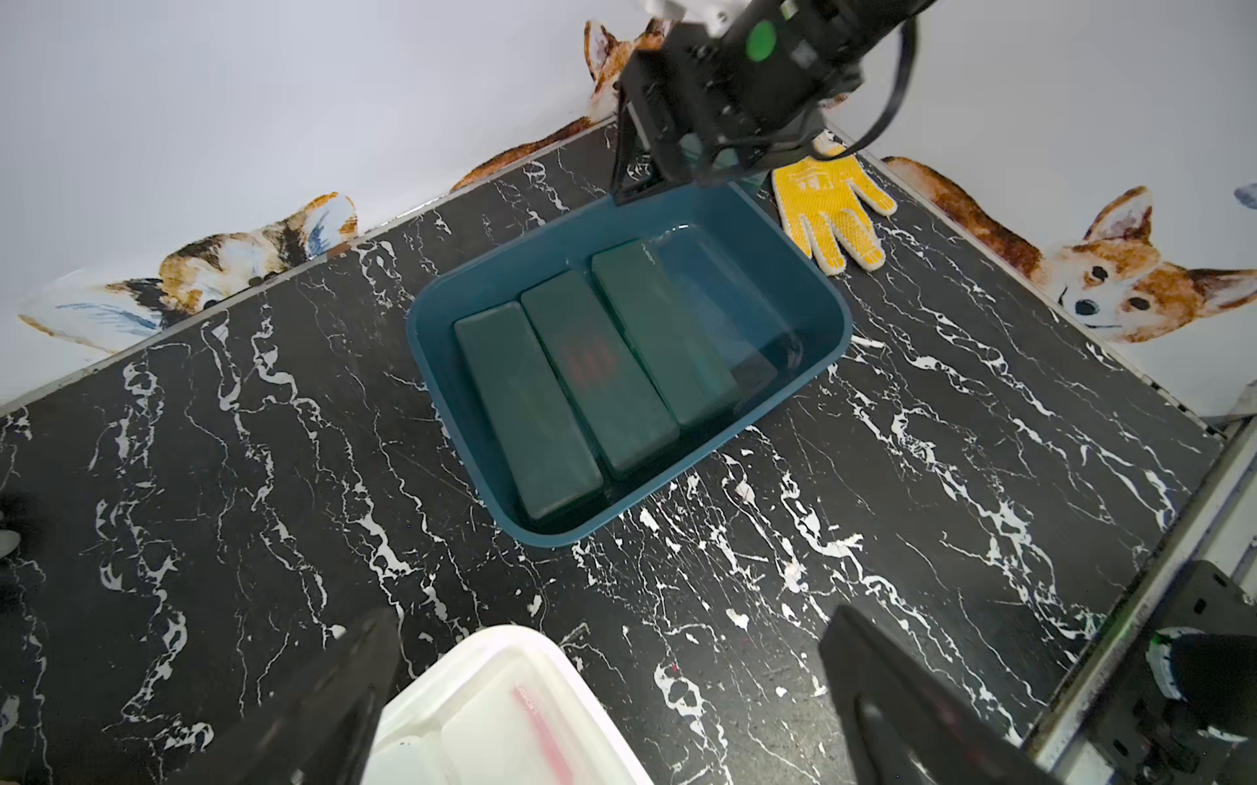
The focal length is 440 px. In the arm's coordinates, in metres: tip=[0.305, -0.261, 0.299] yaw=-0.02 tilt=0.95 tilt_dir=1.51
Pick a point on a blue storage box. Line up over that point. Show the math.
Blue storage box: pixel (685, 462)
Where the gripper would land: (594, 628)
Error right in the image ≈ 0.065 m
Error up in the image ≈ 0.103 m
Image right, in the arm's axes = (cos(yaw), sin(yaw)) = (cos(-0.02), sin(-0.02)) = (1.000, -0.020)
Image up, in the arm's axes = (-sin(yaw), cos(yaw)) = (0.020, 1.000)
Move = error right × image right + error up × image up = 0.065 × (1.000, -0.020) + 0.103 × (0.020, 1.000) = (0.067, 0.102) m
Goal = tip + move = (0.305, -0.261) + (0.067, 0.102) = (0.372, -0.159) m
Length of the move = √(0.067² + 0.102²) = 0.122 m
Already lined up (within 0.02 m)? 0.122 ≥ 0.02, so no
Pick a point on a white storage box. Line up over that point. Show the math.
White storage box: pixel (502, 642)
Where the gripper would land: (594, 628)
Error right in the image ≈ -0.060 m
Error up in the image ≈ -0.007 m
Image right, in the arm's axes = (cos(yaw), sin(yaw)) = (cos(-0.02), sin(-0.02)) = (1.000, -0.020)
Image up, in the arm's axes = (-sin(yaw), cos(yaw)) = (0.020, 1.000)
Move = error right × image right + error up × image up = -0.060 × (1.000, -0.020) + (-0.007) × (0.020, 1.000) = (-0.060, -0.006) m
Goal = tip + move = (0.305, -0.261) + (-0.060, -0.006) = (0.245, -0.267) m
Length of the move = √((-0.060)² + (-0.006)²) = 0.060 m
Already lined up (within 0.02 m)? 0.060 ≥ 0.02, so no
